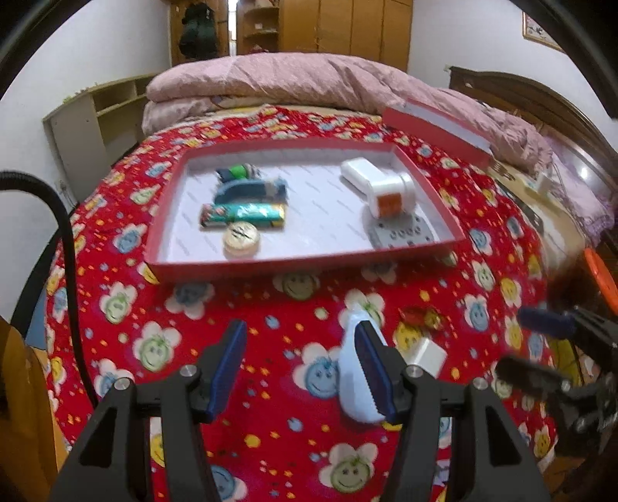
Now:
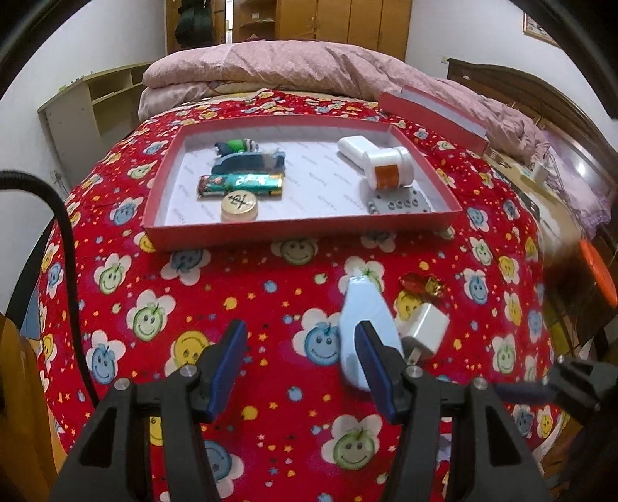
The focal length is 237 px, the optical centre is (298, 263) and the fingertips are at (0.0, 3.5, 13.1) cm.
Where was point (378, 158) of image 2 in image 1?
[381, 186]
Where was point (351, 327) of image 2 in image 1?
[350, 356]
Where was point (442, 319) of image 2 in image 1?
[440, 352]
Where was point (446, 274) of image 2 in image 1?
[446, 303]
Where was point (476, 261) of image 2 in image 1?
[477, 287]
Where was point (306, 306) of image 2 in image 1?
[307, 341]
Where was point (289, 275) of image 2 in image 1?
[291, 310]
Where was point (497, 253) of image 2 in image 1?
[499, 276]
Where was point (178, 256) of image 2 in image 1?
[182, 289]
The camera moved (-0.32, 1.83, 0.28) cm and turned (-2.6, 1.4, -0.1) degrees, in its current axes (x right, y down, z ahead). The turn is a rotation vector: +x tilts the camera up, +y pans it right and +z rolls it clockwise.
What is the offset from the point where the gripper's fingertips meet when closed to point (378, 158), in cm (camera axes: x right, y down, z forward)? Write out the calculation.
Same point in image 1: (381, 186)
Lens distortion: too large to triangulate
Estimated depth ≈ 19.5 cm
Right of the camera ≈ 7.4 cm
Down from the camera ≈ -9.7 cm
Offset = (right, down, depth) − fingertips = (7.4, -9.7, 19.5) − (0.0, 3.5, 13.1) = (7.4, -13.2, 6.4) cm
Between the fingers? no
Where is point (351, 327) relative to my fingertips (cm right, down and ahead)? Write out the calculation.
Same point in image 1: (350, 356)
Lens distortion: too large to triangulate
Estimated depth ≈ 14.1 cm
Right of the camera ≈ 3.3 cm
Down from the camera ≈ 4.0 cm
Offset = (right, down, depth) − fingertips = (3.3, 4.0, 14.1) − (0.0, 3.5, 13.1) = (3.3, 0.5, 1.0) cm
Between the fingers? maybe
